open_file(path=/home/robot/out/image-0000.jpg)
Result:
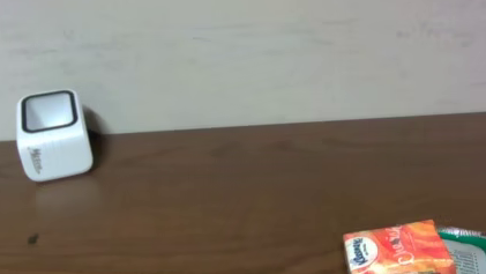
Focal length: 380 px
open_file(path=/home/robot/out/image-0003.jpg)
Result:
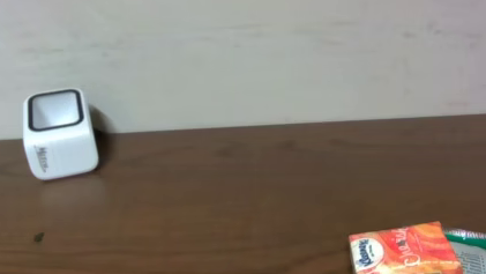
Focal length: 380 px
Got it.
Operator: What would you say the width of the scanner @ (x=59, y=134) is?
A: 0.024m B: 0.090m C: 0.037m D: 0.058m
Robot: B
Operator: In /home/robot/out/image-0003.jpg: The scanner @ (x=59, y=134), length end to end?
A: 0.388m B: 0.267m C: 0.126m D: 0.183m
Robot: C
